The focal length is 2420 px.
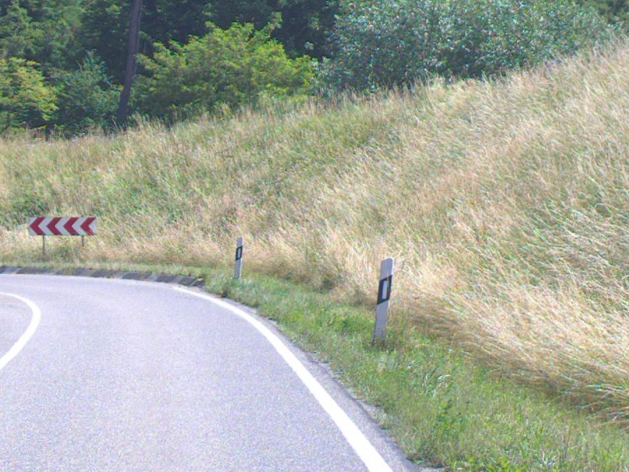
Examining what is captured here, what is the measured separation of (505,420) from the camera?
51.8 feet

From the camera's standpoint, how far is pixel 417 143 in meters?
59.3

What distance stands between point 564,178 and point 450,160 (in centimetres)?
1584

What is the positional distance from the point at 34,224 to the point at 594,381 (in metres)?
58.3

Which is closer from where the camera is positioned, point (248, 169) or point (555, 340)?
point (555, 340)

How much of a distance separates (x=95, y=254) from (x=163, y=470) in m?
48.8

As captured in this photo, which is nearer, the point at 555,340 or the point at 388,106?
the point at 555,340

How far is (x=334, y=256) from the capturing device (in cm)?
4717

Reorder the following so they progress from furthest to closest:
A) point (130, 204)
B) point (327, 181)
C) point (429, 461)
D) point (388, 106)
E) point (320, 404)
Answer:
point (130, 204), point (388, 106), point (327, 181), point (320, 404), point (429, 461)

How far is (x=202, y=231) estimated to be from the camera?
2476 inches

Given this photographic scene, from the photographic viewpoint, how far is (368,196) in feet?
176

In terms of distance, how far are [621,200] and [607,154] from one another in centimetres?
409

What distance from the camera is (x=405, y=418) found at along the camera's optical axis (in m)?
17.0

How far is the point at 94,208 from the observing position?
7434 centimetres

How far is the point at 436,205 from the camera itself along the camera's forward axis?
4568 centimetres

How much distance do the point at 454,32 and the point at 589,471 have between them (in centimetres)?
6251

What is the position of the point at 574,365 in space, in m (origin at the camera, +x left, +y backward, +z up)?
(-2.17, -20.24, -1.07)

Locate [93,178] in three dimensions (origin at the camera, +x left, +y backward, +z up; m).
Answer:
(7.14, -77.97, 1.84)

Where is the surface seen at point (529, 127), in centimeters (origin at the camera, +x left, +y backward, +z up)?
(-410, -4615, 205)

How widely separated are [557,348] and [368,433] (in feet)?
17.4

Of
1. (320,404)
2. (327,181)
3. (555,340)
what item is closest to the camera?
(320,404)

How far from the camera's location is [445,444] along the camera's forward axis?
14542 millimetres

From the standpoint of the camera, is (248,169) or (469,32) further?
(469,32)
